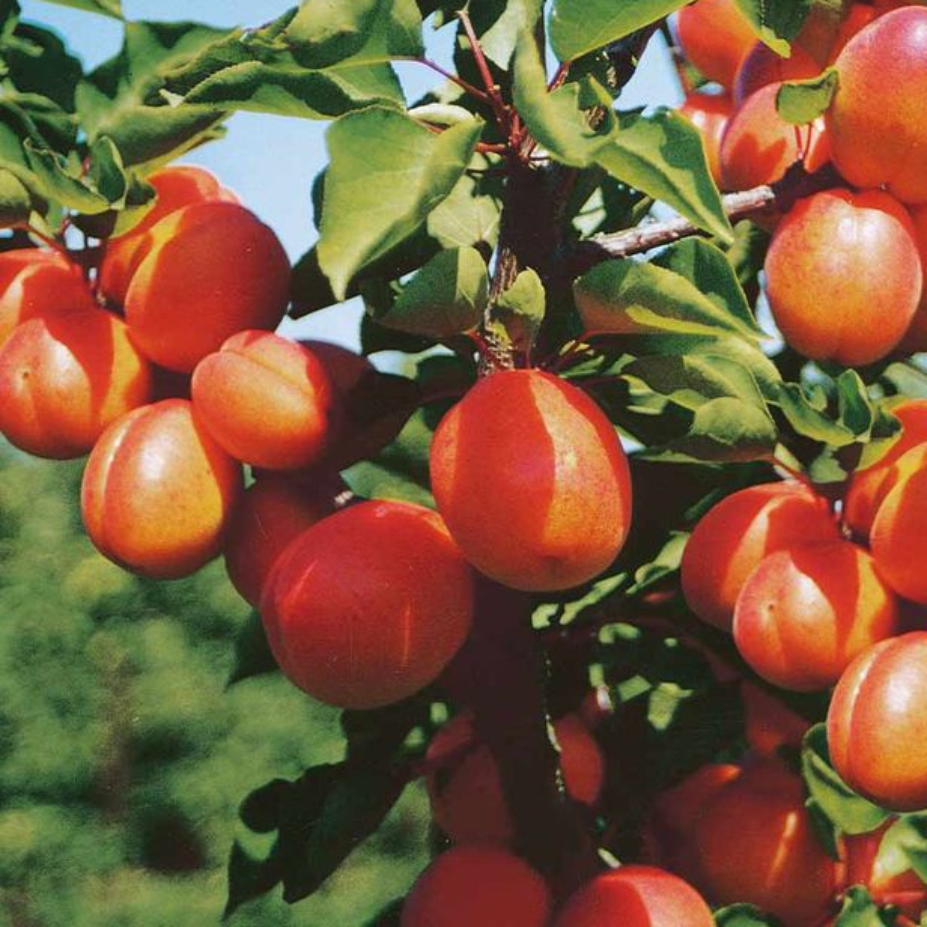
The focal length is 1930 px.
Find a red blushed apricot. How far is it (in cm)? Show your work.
Location: (531, 480)
Edges: (483, 378), (580, 583)
Apparent size = sqrt((580 - 483)**2 + (583 - 378)**2) = 227 px
Actual size ~ 5.7 cm
Distance = focal length * actual size / apparent size = 1930 * 5.7 / 227 = 48.5 cm
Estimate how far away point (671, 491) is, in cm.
65.5
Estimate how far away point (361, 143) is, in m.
0.453
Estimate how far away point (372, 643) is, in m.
0.507
